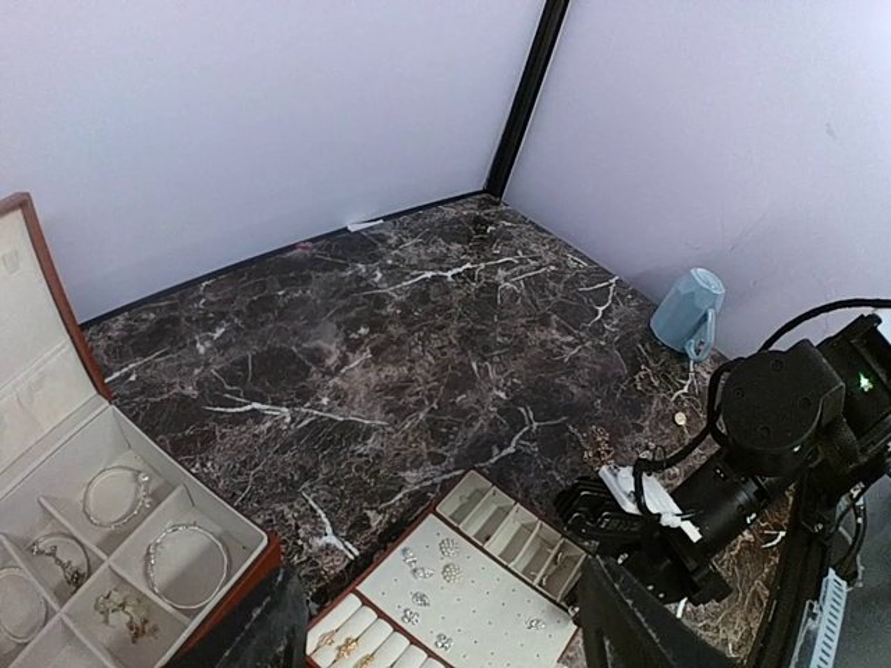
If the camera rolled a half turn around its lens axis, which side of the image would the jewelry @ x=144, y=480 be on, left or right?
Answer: right
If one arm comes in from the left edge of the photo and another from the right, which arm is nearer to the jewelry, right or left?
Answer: left
